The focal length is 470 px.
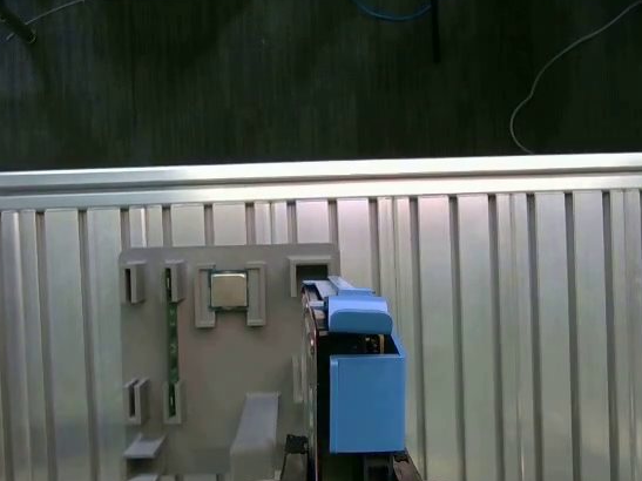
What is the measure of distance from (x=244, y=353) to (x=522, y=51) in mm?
1229

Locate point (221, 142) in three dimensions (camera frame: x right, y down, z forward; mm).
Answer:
(-263, -257, 1230)

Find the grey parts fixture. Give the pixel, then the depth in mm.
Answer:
(225, 357), 432 mm

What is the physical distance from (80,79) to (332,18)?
685 millimetres

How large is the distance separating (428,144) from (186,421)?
3.360ft

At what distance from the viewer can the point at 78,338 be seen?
0.432 metres

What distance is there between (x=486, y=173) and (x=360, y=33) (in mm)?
936

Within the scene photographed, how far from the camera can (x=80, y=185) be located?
43.5 centimetres

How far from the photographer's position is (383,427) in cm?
11.9

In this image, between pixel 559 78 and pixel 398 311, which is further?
pixel 559 78

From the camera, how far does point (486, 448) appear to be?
45.3cm

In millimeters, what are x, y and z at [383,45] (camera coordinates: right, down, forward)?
(167, -525, 1261)

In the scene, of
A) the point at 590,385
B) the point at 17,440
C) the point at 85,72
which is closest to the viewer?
the point at 17,440

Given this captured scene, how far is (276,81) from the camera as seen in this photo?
1242mm

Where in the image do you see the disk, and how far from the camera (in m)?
(364, 379), 0.119 m

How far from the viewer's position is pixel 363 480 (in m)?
0.121

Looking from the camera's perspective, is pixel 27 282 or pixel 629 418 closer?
pixel 27 282

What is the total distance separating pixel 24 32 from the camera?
3.851 feet

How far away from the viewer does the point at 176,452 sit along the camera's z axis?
42.9 centimetres
